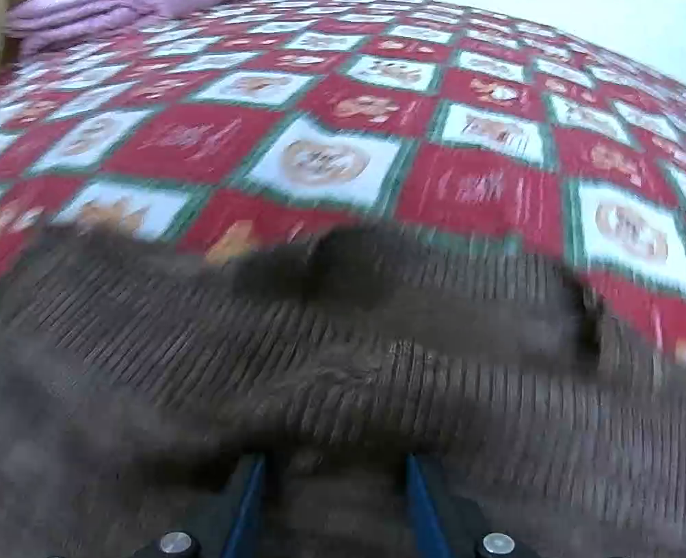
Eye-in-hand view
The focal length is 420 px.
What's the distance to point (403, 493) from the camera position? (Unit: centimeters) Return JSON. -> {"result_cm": 10.0}
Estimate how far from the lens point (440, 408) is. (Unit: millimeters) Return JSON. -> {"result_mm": 114}
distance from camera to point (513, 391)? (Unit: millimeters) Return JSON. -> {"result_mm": 119}
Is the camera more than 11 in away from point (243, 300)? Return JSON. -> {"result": false}
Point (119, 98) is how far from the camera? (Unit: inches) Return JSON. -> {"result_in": 13.1}
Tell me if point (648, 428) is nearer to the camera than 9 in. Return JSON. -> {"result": true}
